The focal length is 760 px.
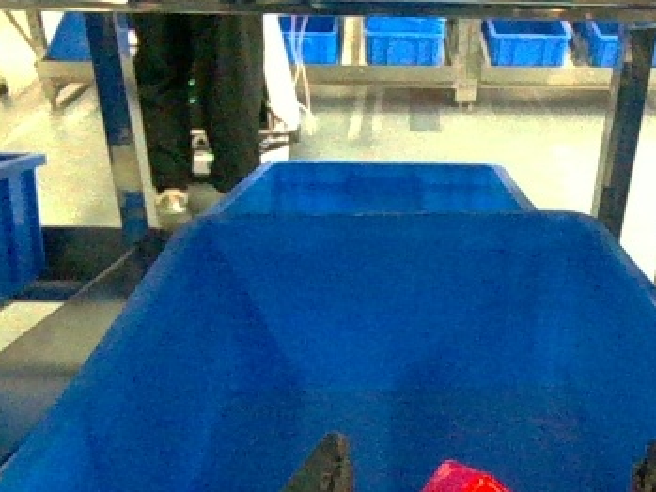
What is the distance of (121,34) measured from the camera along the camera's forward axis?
977 mm

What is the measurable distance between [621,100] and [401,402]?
553mm

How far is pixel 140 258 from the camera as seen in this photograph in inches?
42.03

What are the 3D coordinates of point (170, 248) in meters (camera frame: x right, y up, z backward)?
(-0.113, -0.003, -0.560)

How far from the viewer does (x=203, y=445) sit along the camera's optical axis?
1.857ft

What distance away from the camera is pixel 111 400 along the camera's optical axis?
0.394 metres

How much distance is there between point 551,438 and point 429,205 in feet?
1.703

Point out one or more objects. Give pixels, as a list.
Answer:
- dark blue crate (359, 322)

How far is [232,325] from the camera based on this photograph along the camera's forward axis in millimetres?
632

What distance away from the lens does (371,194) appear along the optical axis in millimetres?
1063

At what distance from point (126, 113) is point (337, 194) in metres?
0.290

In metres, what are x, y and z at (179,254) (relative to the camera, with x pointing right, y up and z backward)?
(-0.105, -0.007, -0.555)

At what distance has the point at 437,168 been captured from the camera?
1054 mm

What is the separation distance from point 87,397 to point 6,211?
2.395ft

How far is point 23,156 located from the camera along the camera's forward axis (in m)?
1.064

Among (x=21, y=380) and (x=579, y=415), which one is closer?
(x=579, y=415)
